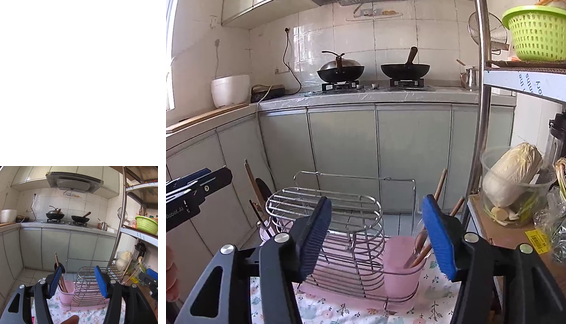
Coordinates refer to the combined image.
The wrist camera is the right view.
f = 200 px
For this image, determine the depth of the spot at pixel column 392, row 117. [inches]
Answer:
About 39.0 in
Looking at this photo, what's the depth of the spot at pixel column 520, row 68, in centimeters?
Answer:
About 24.5 cm
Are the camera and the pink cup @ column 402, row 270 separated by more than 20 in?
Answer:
Nope
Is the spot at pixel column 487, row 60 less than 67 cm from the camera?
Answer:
Yep
